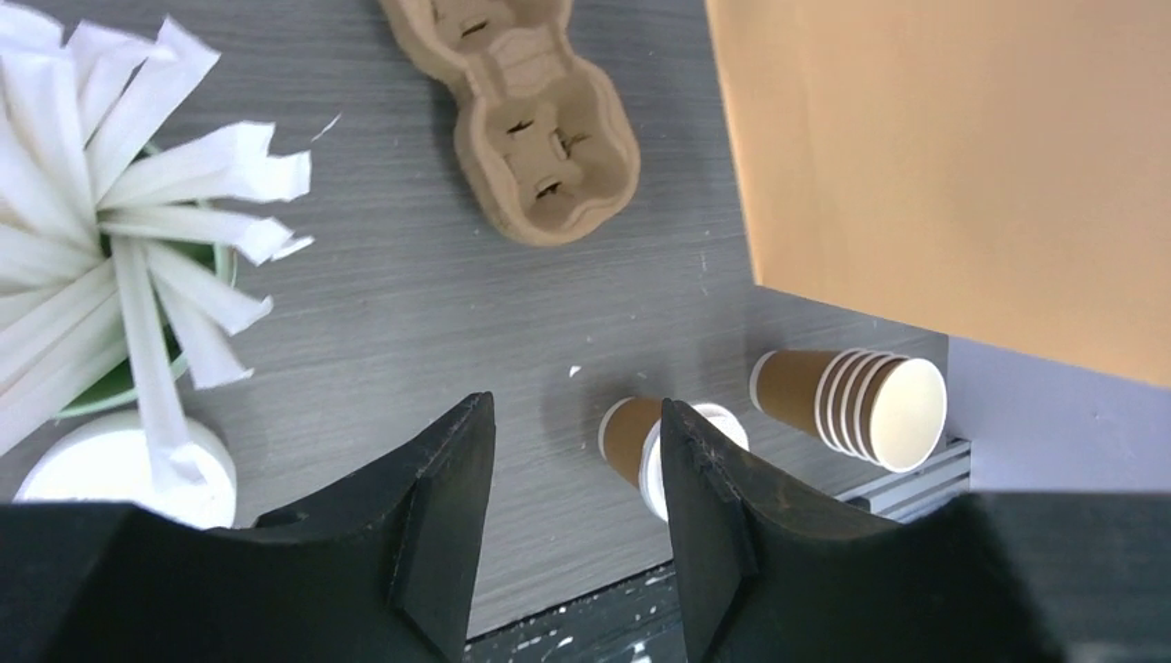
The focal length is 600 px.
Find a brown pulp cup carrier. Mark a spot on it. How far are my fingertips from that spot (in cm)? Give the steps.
Where the fingertips would meet: at (575, 407), depth ≈ 14.9 cm
Brown pulp cup carrier: at (547, 148), depth ≈ 40.7 cm
Forward = object depth - fingertip depth = 40.7 - 14.9 = 25.8 cm
Right of the fingertips ≈ -2.3 cm
Down from the fingertips ≈ -14.6 cm
Total distance = √(forward² + right² + down²) = √(25.8² + (-2.3)² + (-14.6)²) = 29.7 cm
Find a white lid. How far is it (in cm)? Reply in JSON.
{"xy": [95, 466], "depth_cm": 29.6}
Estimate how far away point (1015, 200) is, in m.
0.238
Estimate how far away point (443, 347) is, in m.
0.420
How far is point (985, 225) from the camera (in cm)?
25.2
